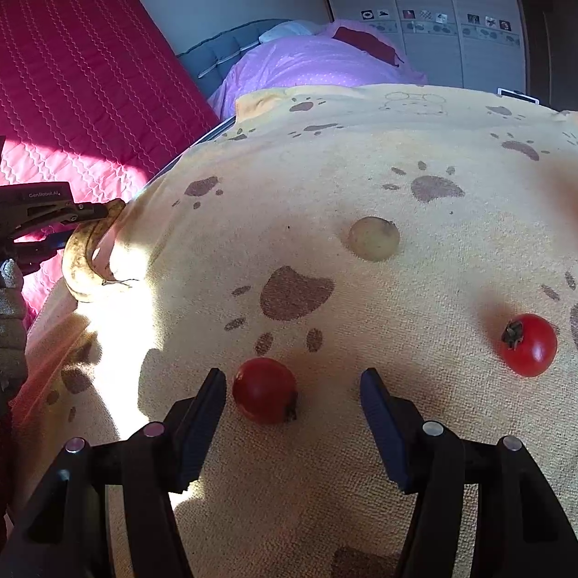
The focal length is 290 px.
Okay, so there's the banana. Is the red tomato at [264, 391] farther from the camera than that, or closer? Closer.
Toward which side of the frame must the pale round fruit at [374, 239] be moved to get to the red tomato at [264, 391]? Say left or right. Left.
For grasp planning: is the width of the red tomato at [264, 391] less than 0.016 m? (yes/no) No.
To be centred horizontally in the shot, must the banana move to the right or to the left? Right.
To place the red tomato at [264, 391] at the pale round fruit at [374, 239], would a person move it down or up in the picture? Up.
